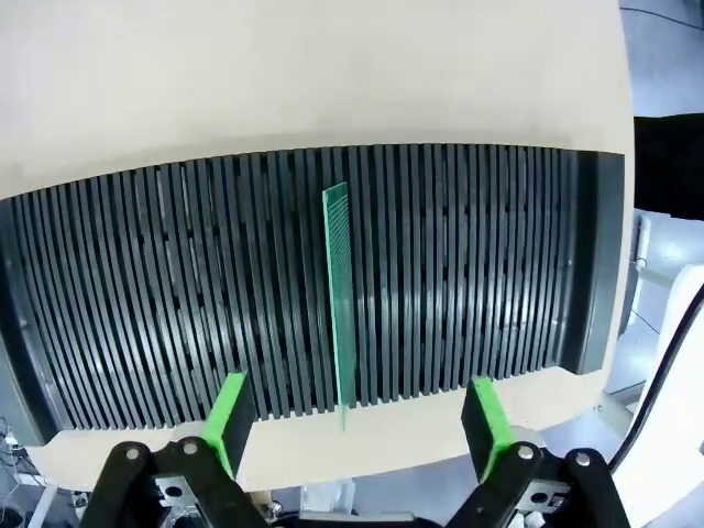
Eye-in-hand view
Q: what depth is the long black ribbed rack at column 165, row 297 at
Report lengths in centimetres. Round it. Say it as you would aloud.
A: twenty-two centimetres
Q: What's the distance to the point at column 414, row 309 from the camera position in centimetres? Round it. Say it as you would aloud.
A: twenty-six centimetres
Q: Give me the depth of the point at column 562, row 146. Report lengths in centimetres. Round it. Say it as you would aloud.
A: twenty-seven centimetres
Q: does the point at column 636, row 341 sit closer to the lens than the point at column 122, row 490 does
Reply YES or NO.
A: NO
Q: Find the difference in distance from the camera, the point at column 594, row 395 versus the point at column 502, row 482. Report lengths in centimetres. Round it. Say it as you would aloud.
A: twenty-seven centimetres
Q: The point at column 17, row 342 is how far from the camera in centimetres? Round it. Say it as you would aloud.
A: twenty centimetres
